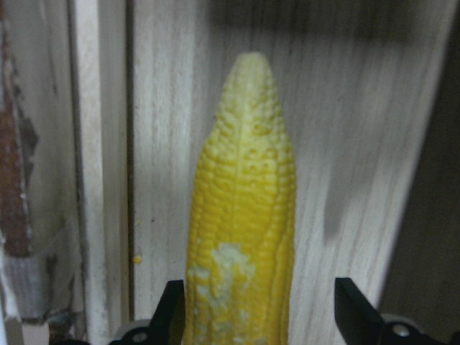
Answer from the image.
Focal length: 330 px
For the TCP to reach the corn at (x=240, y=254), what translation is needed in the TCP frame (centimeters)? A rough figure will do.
Left: 1 cm / up: 3 cm / back: 4 cm
